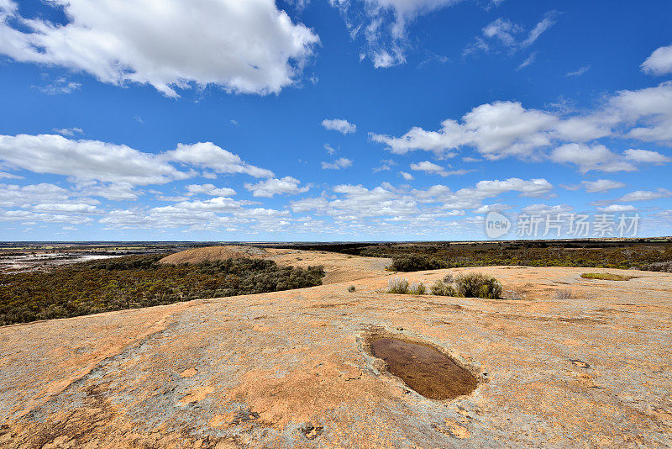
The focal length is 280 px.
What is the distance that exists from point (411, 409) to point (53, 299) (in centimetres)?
2810

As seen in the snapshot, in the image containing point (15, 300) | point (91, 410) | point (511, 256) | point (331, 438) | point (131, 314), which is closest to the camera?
point (331, 438)

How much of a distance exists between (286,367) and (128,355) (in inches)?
115

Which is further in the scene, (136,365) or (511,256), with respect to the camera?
(511,256)

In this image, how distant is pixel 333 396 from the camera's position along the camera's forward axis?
3.50 metres

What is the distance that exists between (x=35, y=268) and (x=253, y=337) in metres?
61.5

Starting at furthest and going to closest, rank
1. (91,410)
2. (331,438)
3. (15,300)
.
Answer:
(15,300) → (91,410) → (331,438)

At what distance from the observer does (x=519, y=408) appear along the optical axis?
10.7 ft

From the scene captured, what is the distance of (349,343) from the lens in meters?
5.38

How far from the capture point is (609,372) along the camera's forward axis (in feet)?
13.2

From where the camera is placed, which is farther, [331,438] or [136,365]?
[136,365]

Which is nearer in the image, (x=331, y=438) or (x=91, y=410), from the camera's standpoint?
(x=331, y=438)

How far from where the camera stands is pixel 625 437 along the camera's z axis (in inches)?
107

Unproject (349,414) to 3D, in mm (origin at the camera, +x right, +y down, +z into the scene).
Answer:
(151, 2079, 3109)

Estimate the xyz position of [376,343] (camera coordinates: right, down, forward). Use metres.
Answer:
(0.78, 2.29, 5.48)

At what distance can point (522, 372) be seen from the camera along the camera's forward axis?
13.6 ft

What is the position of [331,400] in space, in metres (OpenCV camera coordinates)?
(-0.06, 2.11, 3.40)

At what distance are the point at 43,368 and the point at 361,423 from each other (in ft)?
16.8

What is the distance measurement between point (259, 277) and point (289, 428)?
2441 centimetres

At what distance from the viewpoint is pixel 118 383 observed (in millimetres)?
3920

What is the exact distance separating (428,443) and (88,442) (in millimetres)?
3230

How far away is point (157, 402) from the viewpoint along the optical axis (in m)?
3.44

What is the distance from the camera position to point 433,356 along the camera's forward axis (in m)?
4.88
